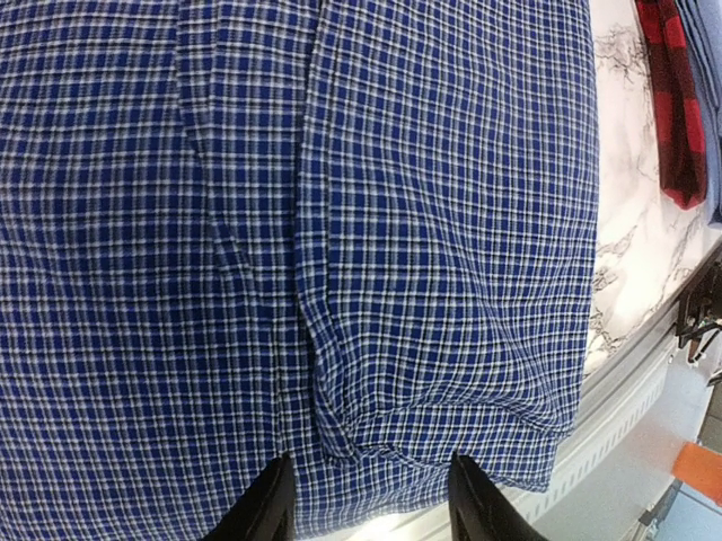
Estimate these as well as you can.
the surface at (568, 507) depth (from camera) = 0.276 metres.
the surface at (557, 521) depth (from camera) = 0.275 metres.
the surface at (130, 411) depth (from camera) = 0.108 metres.
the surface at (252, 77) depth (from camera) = 0.102 metres.
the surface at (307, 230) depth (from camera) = 0.116 metres.
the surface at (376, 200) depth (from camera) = 0.122 metres.
